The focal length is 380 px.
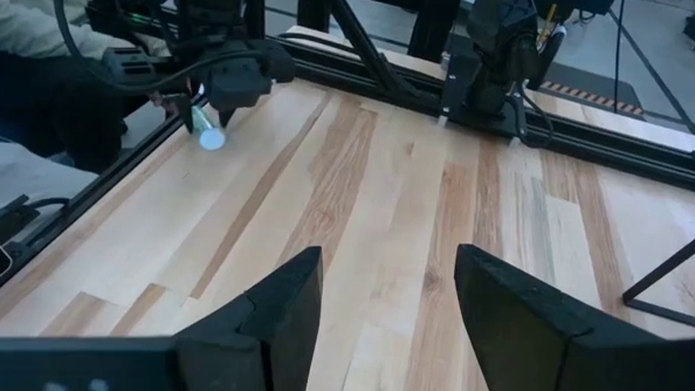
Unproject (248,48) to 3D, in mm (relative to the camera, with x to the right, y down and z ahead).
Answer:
(-106, -157, 407)

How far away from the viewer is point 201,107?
48.3 centimetres

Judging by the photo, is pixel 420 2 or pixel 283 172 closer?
pixel 283 172

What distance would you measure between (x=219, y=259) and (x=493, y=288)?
0.302m

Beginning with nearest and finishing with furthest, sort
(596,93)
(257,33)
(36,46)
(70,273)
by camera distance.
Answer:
1. (70,273)
2. (257,33)
3. (36,46)
4. (596,93)

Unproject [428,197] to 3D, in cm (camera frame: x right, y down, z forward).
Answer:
(9.5, 0.2, 43.8)

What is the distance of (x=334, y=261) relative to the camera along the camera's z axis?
357mm

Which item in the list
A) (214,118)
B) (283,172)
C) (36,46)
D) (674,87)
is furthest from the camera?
(674,87)

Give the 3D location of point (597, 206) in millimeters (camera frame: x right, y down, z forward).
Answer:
(318, 14, 471)

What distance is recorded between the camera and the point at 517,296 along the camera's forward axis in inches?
2.83

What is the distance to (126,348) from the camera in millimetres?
34

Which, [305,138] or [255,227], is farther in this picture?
[305,138]

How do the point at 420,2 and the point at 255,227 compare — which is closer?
the point at 255,227

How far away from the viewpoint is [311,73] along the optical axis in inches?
22.71

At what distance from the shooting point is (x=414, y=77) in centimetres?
60.8

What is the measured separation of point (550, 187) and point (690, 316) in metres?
0.193

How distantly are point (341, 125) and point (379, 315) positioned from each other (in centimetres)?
27.5

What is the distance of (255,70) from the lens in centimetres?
36.6

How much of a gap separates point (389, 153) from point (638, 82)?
339.4cm

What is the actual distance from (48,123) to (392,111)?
84.0cm

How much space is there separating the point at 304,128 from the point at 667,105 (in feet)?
10.790

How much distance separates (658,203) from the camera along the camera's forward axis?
493 mm

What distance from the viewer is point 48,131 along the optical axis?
909mm
